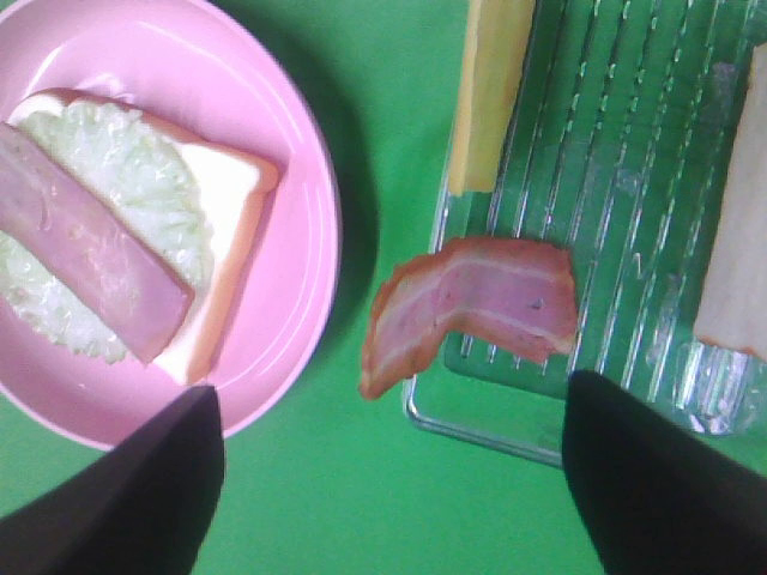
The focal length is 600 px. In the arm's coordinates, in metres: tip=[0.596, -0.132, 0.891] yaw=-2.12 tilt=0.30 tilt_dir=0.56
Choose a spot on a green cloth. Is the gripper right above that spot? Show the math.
Green cloth: at (337, 488)
Going straight down, the gripper lands at: (458, 283)
Offset right in the image ≈ -0.058 m
Offset up in the image ≈ -0.113 m
Image right, in the arm's axes = (cos(yaw), sin(yaw)) = (cos(-2.12), sin(-2.12)) = (-0.522, -0.853)
Image up, in the arm's axes = (-sin(yaw), cos(yaw)) = (0.853, -0.522)
Move = offset right × image right + offset up × image up = -0.058 × (-0.522, -0.853) + (-0.113) × (0.853, -0.522) = (-0.066, 0.108) m
Goal = tip + move = (0.596, -0.132) + (-0.066, 0.108) = (0.530, -0.024) m
Distance to move = √((-0.066)² + 0.108²) = 0.127 m
Lined up (within 0.02 m)? 0.127 ≥ 0.02, so no
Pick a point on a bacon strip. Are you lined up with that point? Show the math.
Bacon strip: at (76, 236)
Going straight down, the gripper lands at: (458, 283)
Offset right in the image ≈ -0.172 m
Offset up in the image ≈ 0.007 m
Image right, in the arm's axes = (cos(yaw), sin(yaw)) = (cos(-2.12), sin(-2.12)) = (-0.522, -0.853)
Image up, in the arm's axes = (-sin(yaw), cos(yaw)) = (0.853, -0.522)
Move = offset right × image right + offset up × image up = -0.172 × (-0.522, -0.853) + 0.007 × (0.853, -0.522) = (0.096, 0.143) m
Goal = tip + move = (0.596, -0.132) + (0.096, 0.143) = (0.692, 0.011) m
Distance to move = √(0.096² + 0.143²) = 0.172 m
Lined up (within 0.02 m)? 0.172 ≥ 0.02, so no
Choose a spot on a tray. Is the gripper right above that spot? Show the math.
Tray: at (624, 122)
Going straight down, the gripper lands at: (458, 283)
Offset right in the image ≈ 0.058 m
Offset up in the image ≈ 0.060 m
Image right, in the arm's axes = (cos(yaw), sin(yaw)) = (cos(-2.12), sin(-2.12)) = (-0.522, -0.853)
Image up, in the arm's axes = (-sin(yaw), cos(yaw)) = (0.853, -0.522)
Move = offset right × image right + offset up × image up = 0.058 × (-0.522, -0.853) + 0.060 × (0.853, -0.522) = (0.021, -0.081) m
Goal = tip + move = (0.596, -0.132) + (0.021, -0.081) = (0.617, -0.213) m
Distance to move = √(0.021² + (-0.081)²) = 0.084 m
Lined up (within 0.02 m)? 0.084 ≥ 0.02, so no
